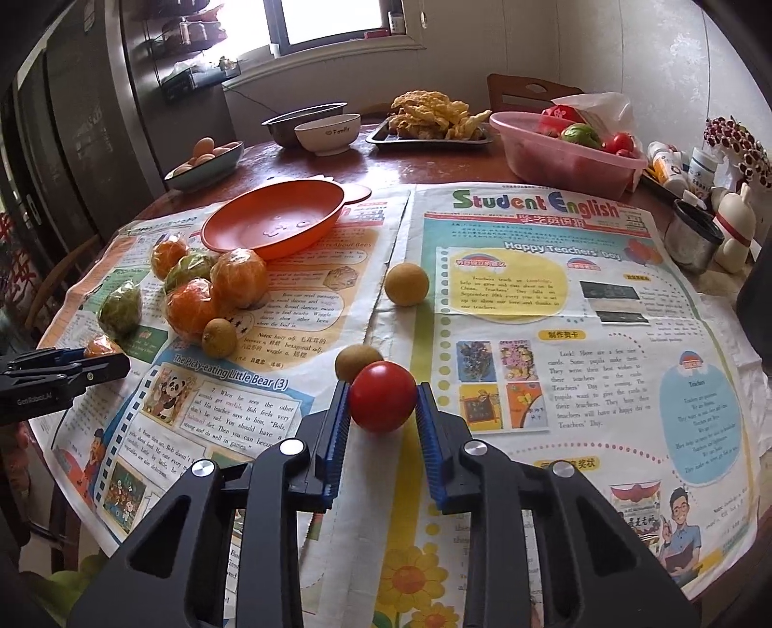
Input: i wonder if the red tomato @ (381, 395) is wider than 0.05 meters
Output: No
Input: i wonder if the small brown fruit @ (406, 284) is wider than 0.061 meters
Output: No
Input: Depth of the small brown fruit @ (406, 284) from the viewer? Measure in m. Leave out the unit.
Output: 0.167
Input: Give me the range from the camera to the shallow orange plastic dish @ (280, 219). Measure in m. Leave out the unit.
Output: 0.279
